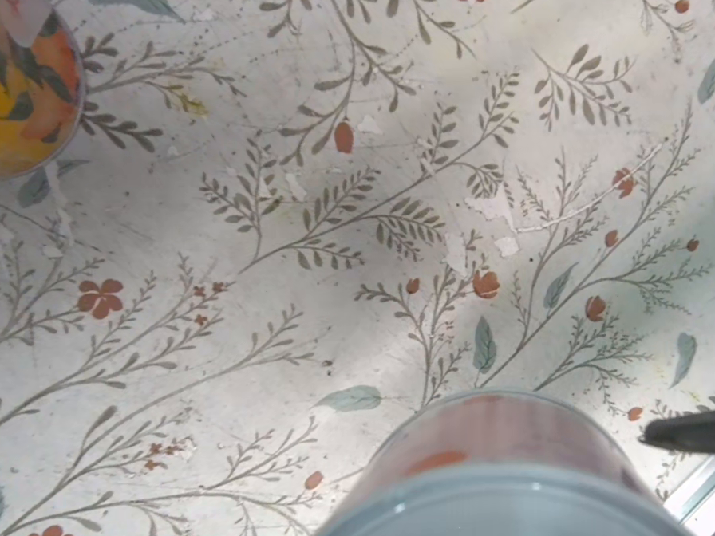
Input: Report the depth value at the point at column 115, row 439. (Unit: centimetres) Digits only.
Output: 22.3
Input: Depth reading at the point at column 361, row 188? (Unit: centimetres) Digits only.
Output: 22.7
Input: Give me the depth of the point at column 148, row 411. (Unit: centimetres) Digits only.
Output: 22.4
Input: Q: distance between the point at column 101, row 491 and the point at column 148, row 411? (Unit: centimetres) Digits only.
Output: 3.2
